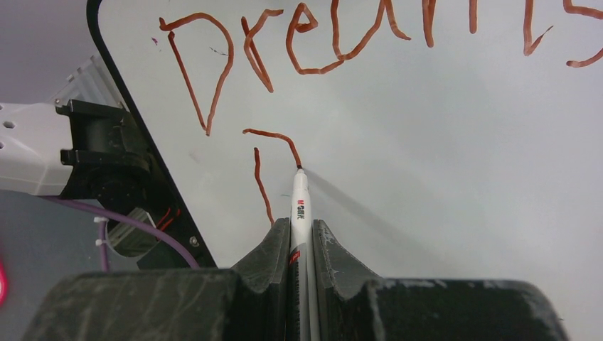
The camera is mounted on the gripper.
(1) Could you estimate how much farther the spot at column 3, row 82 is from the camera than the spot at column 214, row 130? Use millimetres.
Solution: By about 250 millimetres.
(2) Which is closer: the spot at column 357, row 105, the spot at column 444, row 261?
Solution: Closer: the spot at column 357, row 105
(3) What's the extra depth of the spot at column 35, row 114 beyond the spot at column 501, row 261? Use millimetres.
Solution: 51 millimetres.
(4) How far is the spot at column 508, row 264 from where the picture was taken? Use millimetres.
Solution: 197 millimetres, roughly.
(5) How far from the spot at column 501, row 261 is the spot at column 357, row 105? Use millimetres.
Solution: 139 millimetres
